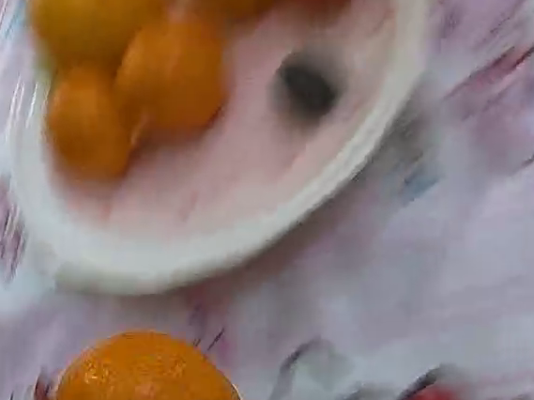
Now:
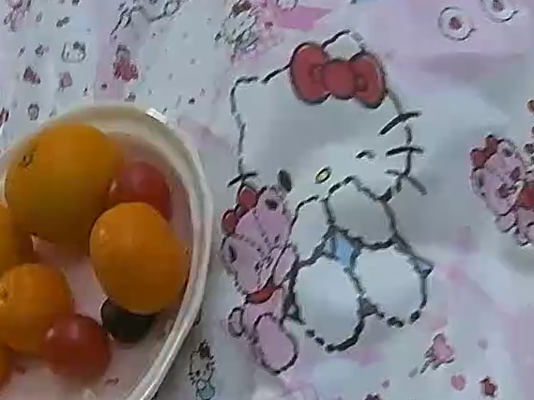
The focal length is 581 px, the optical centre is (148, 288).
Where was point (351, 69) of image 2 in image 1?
out of view
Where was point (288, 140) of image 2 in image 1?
out of view
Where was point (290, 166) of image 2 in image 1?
out of view
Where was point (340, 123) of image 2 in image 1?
out of view
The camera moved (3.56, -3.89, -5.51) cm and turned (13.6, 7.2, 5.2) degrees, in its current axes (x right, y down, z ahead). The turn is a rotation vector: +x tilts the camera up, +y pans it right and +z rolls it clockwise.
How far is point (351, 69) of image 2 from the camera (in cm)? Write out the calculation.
Match in image 1: out of view, so can't triangulate
Estimated depth ~ 22.0 cm
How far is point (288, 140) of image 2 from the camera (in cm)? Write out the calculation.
Match in image 1: out of view, so can't triangulate
Estimated depth ~ 23.3 cm
